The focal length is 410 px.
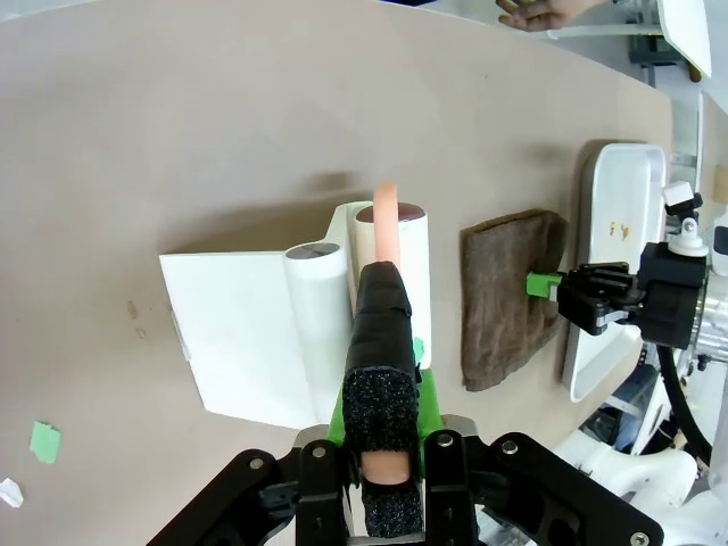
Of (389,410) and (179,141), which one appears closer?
(389,410)

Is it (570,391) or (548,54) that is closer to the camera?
(548,54)

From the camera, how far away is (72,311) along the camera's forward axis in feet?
0.590

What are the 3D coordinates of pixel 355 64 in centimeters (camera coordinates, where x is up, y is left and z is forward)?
(14.7, 1.1, 23.4)

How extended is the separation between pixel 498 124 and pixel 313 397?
27.5 centimetres

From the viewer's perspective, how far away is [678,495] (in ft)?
2.040

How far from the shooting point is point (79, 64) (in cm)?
14.4

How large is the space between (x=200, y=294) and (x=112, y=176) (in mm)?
79

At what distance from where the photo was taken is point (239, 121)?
0.206 metres

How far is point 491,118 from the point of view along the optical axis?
31.8 cm

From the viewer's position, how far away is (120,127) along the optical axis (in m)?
0.170

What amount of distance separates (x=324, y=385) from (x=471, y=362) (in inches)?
9.09

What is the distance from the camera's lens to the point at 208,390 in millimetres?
233

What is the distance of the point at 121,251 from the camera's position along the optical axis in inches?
7.46

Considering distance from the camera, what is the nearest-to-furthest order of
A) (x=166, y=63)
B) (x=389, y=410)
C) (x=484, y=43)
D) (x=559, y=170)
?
(x=389, y=410) → (x=166, y=63) → (x=484, y=43) → (x=559, y=170)

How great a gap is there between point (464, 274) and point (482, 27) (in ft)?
0.703

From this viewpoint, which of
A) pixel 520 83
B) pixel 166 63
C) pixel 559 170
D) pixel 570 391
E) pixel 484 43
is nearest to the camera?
pixel 166 63

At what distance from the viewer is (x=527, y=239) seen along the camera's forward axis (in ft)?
1.227

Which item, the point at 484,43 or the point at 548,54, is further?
the point at 548,54

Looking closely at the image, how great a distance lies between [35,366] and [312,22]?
257mm

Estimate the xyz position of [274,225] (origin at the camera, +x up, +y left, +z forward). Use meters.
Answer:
(0.041, 0.058, 0.238)

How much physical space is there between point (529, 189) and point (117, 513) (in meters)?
0.447

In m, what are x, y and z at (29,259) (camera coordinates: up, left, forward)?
(0.018, 0.176, 0.159)
